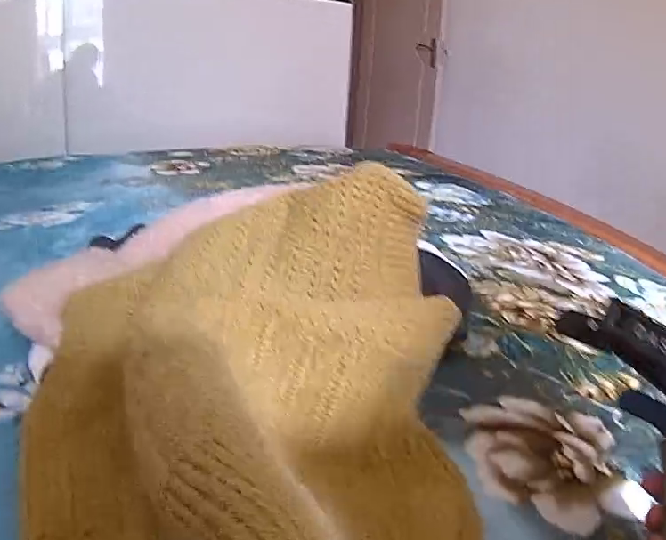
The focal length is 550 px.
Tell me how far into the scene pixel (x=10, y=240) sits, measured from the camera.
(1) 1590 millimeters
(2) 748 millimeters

2

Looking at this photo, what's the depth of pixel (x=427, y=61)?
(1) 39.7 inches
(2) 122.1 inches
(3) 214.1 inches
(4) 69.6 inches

2

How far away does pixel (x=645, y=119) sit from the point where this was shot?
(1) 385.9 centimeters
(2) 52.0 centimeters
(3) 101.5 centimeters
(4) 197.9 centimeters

4

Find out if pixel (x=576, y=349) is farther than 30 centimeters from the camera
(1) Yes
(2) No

1

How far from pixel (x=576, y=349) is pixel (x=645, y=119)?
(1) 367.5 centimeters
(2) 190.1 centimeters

2

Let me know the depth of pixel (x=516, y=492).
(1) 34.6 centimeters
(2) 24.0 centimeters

1

